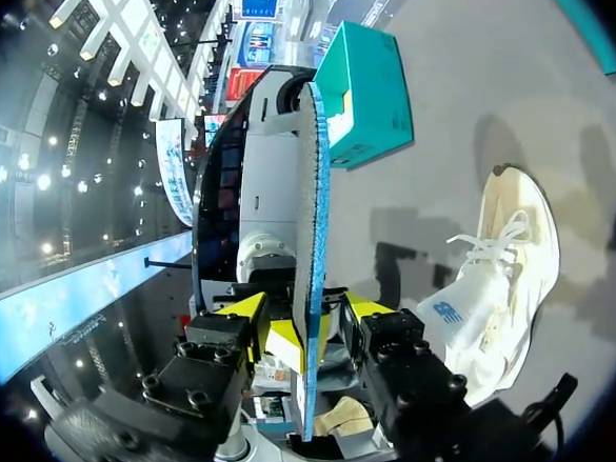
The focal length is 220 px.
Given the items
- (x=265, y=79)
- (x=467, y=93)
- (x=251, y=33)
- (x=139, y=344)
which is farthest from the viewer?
(x=251, y=33)

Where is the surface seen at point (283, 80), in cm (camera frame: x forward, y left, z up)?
(249.0, 32.2, 200.7)

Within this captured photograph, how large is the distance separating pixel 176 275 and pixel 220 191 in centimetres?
475.2

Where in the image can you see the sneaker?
[500,277]

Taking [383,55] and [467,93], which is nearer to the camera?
[467,93]

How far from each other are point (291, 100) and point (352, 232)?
2501 mm

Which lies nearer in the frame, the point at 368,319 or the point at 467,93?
the point at 368,319

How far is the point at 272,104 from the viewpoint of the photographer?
248.3cm

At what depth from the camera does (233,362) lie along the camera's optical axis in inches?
2.55

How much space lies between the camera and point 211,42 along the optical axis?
5.517m

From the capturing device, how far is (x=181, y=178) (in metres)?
5.644

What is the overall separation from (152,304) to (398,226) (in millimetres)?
7524

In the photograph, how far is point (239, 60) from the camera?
217.92 inches

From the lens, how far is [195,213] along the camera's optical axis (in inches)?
100.28

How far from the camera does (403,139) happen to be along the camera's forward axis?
0.392m

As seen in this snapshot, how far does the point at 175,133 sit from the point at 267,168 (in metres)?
5.092

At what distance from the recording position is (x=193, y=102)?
6.008 metres

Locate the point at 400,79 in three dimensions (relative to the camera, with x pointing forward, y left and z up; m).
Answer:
(0.372, -0.204, 0.324)
